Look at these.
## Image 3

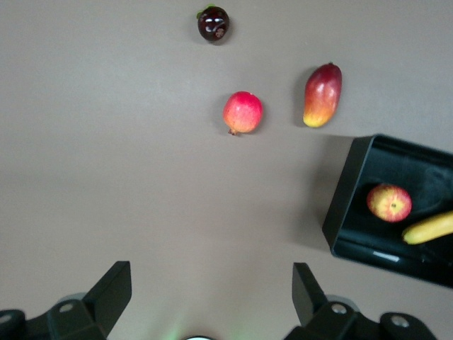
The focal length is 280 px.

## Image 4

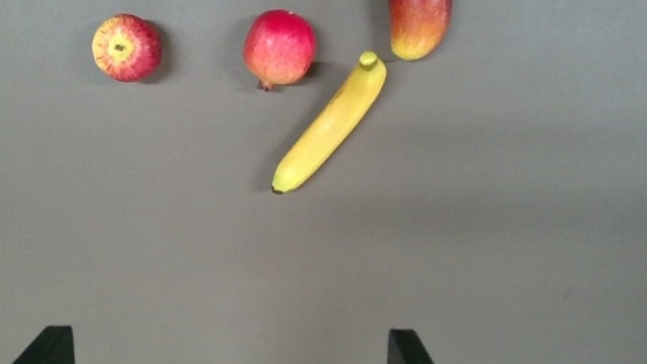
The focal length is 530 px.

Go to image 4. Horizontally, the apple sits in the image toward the left.
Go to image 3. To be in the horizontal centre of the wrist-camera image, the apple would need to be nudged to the left.
